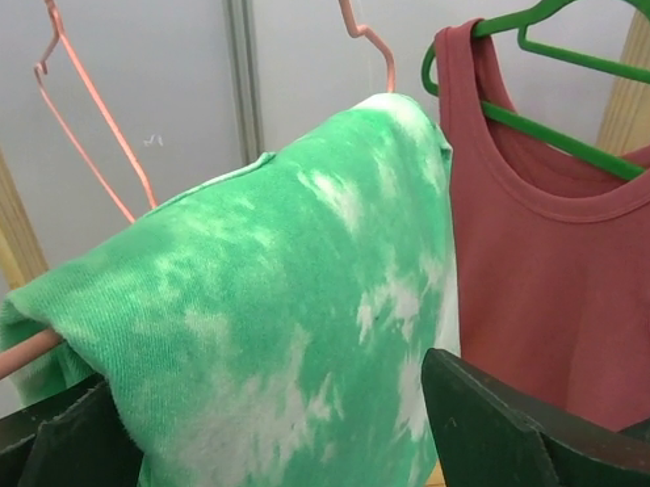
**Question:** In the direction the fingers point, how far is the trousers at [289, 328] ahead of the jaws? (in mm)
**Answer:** 10

